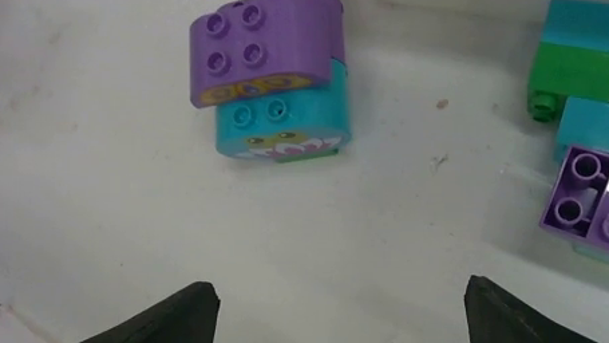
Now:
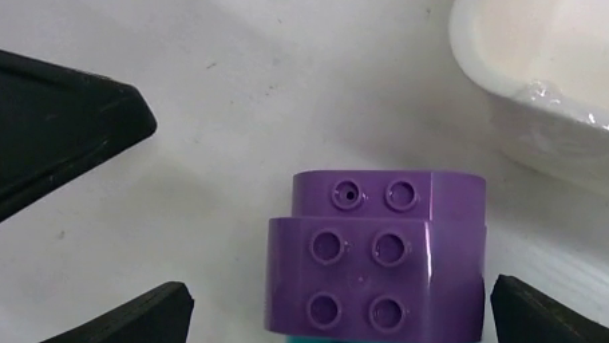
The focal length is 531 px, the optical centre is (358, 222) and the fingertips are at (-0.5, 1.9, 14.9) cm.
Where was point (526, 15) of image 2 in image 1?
out of view
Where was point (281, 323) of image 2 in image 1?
[195, 83]
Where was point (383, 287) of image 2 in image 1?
[250, 39]
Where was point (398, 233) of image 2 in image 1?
[255, 4]
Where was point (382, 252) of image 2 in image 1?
[248, 18]
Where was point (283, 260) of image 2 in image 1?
[194, 44]
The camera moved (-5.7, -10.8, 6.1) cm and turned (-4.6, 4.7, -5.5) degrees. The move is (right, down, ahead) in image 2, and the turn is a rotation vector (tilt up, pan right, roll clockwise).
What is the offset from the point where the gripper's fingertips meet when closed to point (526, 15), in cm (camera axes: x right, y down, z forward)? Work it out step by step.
In image 1: out of view, so can't triangulate
Estimated depth ≈ 17.6 cm
Right of the camera = (x - centre x) · depth / focal length = (526 - 358) · 17.6 / 531 = 5.6 cm
Down from the camera = (y - centre y) · depth / focal length = (15 - 222) · 17.6 / 531 = -6.9 cm
From the fingertips = (right, down, depth) - fingertips = (5.6, -6.9, 17.6) - (-0.5, 1.9, 14.9) = (6.1, -8.8, 2.7) cm
Between the fingers? no
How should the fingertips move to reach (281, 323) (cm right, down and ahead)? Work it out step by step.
In image 1: (195, 83)
Lens distortion: small
Without the rotation = (195, 83) rotated by (4.6, -4.7, 5.5) degrees = (158, 13)
Disparity in y = 13 - 323 = -310 px
Pixels from centre = 13 - 222 = -209 px
Depth = (focal length · move down - pixels from centre · move ahead) / disparity = (531 · (-10.8) - (-209) · 6.1) / (-310) = (-5734.8 - (-1274.9)) / (-310) = -4459.9 / (-310) = 14.4 cm
Right of the camera = (x - centre x) · depth / focal length = (281 - 358) · 14.4 / 531 = -2.1 cm
Down from the camera = (y - centre y) · depth / focal length = (323 - 222) · 14.4 / 531 = 2.7 cm
From the fingertips = (right, down, depth) - fingertips = (-2.1, 2.7, 14.4) - (-0.5, 1.9, 14.9) = (-1.6, 0.8, -0.5) cm
Between the fingers? yes
